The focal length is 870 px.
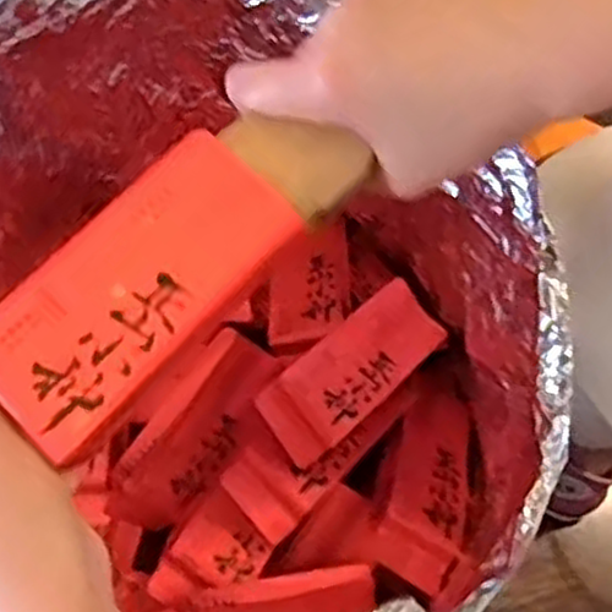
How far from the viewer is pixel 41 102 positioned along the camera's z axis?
50.6 centimetres

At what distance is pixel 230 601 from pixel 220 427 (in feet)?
0.338

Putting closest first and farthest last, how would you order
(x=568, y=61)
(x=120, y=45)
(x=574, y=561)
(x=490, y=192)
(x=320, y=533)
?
(x=568, y=61) < (x=490, y=192) < (x=120, y=45) < (x=320, y=533) < (x=574, y=561)

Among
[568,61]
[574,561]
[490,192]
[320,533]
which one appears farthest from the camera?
[574,561]

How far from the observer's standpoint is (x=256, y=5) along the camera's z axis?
47.5 cm

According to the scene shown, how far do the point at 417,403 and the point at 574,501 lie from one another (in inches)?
9.77

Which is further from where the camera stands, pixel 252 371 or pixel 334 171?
pixel 252 371

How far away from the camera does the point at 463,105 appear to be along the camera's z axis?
0.985 ft

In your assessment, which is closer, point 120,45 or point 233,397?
point 120,45

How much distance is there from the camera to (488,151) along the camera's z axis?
1.019ft

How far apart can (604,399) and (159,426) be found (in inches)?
10.49

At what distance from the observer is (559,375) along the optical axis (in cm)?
38.5

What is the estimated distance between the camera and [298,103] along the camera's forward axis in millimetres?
314

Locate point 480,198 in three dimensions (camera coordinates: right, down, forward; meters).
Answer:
(0.092, -0.057, 0.459)

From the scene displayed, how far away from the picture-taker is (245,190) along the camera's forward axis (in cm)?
31.6

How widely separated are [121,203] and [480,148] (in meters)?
0.131

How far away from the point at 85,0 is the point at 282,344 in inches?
10.49

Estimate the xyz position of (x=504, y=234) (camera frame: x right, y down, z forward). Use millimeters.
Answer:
(100, -37, 444)

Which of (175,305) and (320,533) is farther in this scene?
(320,533)

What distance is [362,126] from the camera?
0.313 meters

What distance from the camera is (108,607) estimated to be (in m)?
0.291

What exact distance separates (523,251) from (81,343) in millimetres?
229

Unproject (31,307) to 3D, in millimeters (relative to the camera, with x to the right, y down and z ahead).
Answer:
(-96, 0, 302)
